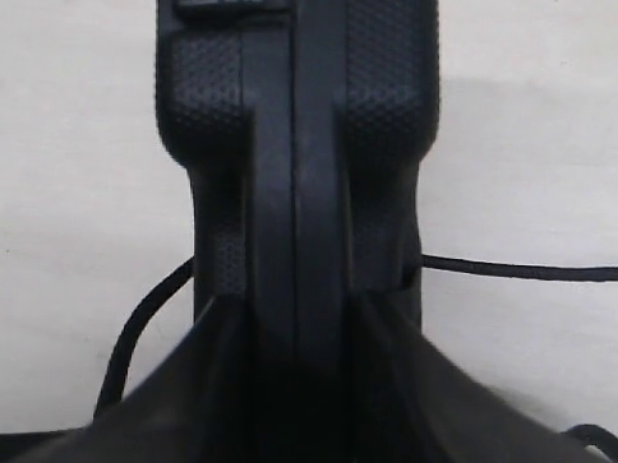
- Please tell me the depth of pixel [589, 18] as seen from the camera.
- The depth at pixel [589, 18] is 32.2 cm.
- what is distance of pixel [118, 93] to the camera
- The depth of pixel [118, 93] is 35.2 cm.
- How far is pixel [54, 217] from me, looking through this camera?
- From where the picture was taken, pixel [54, 217] is about 35.1 cm away.
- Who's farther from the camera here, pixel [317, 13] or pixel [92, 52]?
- In terms of distance to the camera, between pixel [317, 13] and pixel [92, 52] the larger belongs to pixel [92, 52].
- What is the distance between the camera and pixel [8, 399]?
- The camera's distance to pixel [8, 399] comes out to 34.6 cm.
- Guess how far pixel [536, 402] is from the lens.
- Pixel [536, 402] sits 31.2 cm from the camera.
